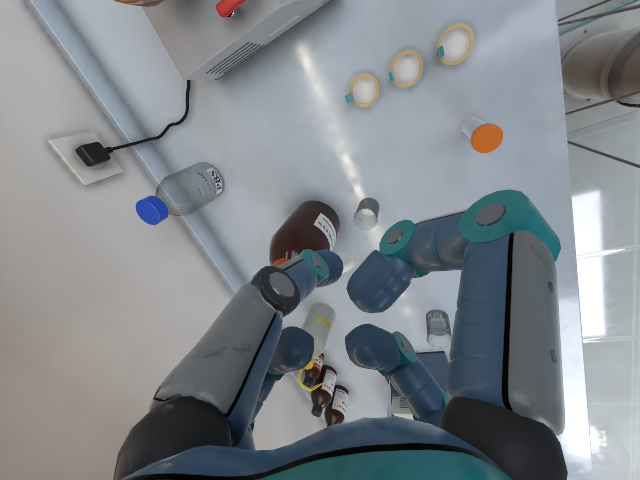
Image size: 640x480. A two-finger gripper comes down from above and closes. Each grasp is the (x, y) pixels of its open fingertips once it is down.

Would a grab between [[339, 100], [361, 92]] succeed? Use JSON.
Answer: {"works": true}

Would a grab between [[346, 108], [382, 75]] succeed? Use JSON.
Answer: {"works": true}

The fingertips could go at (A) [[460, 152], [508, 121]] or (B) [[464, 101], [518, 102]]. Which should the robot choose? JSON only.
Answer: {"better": "A", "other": "misses"}

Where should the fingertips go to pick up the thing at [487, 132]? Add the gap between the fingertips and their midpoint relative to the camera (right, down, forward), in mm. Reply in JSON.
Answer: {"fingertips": [[464, 151], [500, 116]], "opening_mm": 58, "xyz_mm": [225, -147, 380]}

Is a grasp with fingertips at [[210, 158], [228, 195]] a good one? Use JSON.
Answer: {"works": true}

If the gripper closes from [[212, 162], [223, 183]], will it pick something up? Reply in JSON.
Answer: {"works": false, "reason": "finger_hits_object"}

